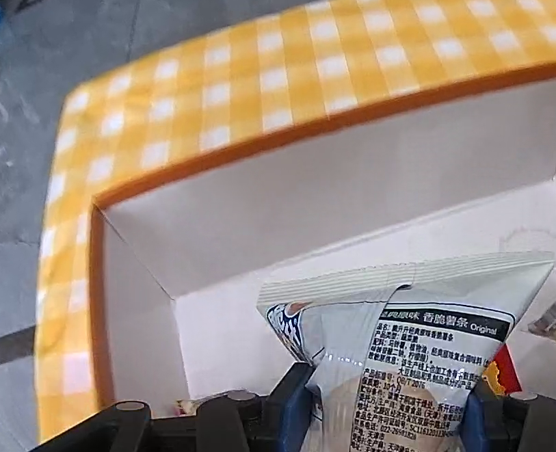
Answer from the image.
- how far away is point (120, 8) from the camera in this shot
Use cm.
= 155.6
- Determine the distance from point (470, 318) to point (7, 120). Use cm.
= 151.6
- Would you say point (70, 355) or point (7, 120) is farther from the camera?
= point (7, 120)
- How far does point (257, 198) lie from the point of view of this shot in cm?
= 28.1
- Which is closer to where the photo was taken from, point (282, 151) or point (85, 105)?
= point (282, 151)
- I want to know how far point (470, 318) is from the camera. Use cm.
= 11.4
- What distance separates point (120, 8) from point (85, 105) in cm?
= 124.9
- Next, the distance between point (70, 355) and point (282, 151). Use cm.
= 21.5
